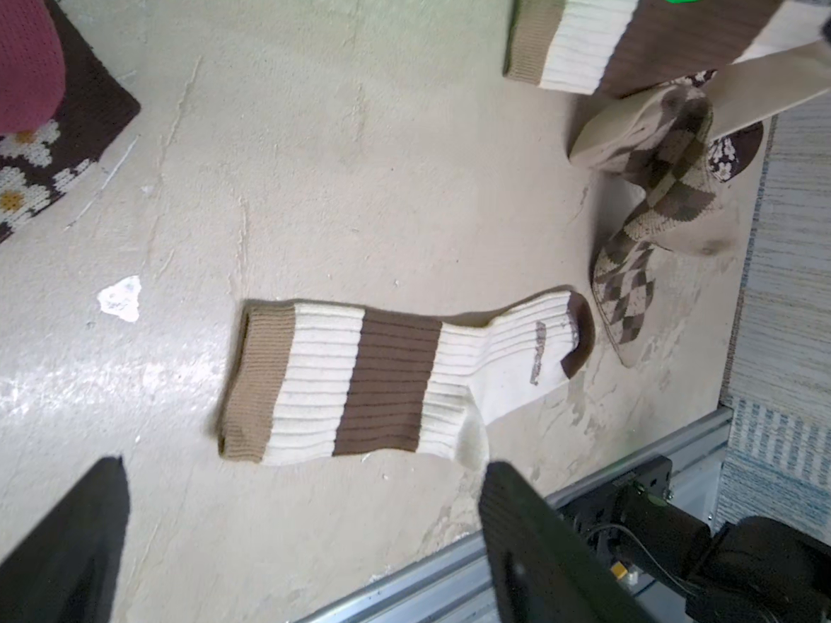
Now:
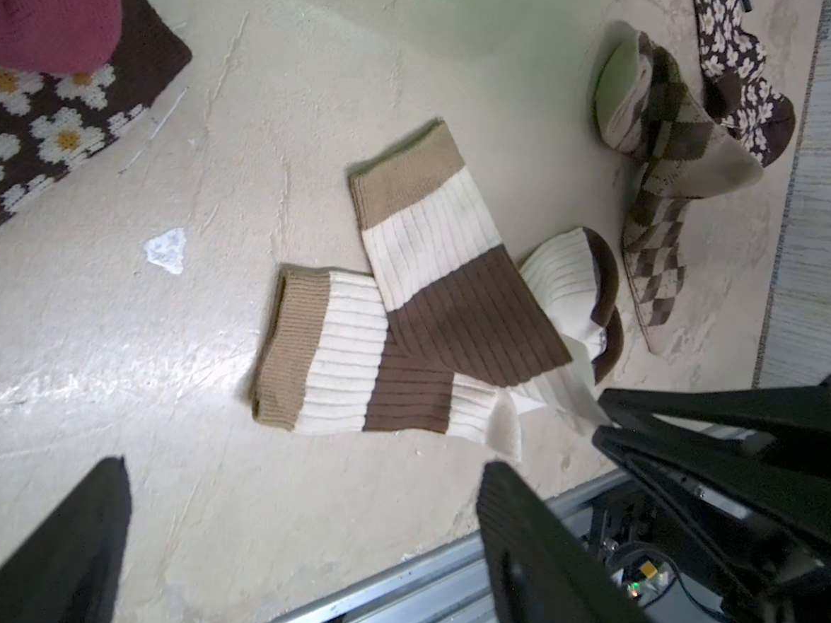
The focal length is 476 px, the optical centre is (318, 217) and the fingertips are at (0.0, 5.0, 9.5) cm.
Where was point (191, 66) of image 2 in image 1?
[141, 115]
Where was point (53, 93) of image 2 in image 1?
out of view
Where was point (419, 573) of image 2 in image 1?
[388, 592]
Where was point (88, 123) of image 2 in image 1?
[32, 181]
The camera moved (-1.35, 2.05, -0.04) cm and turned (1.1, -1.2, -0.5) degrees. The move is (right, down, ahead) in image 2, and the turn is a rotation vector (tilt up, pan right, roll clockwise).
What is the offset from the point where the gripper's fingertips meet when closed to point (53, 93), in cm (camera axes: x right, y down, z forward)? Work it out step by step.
Same point in image 1: out of view, so can't triangulate
Estimated depth ≈ 15.4 cm
Right of the camera ≈ -8.6 cm
Down from the camera ≈ -3.7 cm
Offset = (right, down, depth) − fingertips = (-8.6, -3.7, 15.4) − (0.0, 5.0, 9.5) = (-8.6, -8.7, 5.9) cm
Between the fingers? no
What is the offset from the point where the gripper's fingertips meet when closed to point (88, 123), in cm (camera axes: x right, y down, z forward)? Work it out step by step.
Same point in image 1: (32, 181)
Lens distortion: small
With the camera's turn undone = (32, 181) rotated by (-1.1, 1.2, 0.5) degrees = (46, 188)
Disparity in y = 188 − 123 = 65 px
Pixels from centre = 188 − 217 = -29 px
Depth = (focal length × move down − pixels from centre × move ahead) / disparity = (476 × 2.05 − (-29) × (-0.04)) / 65 = (975.8 − 1.16) / 65 = 974.64 / 65 = 15.0 cm
Right of the camera ≈ -7.3 cm
Down from the camera ≈ -2.8 cm
Offset = (right, down, depth) − fingertips = (-7.3, -2.8, 15.0) − (0.0, 5.0, 9.5) = (-7.3, -7.8, 5.5) cm
Between the fingers? no
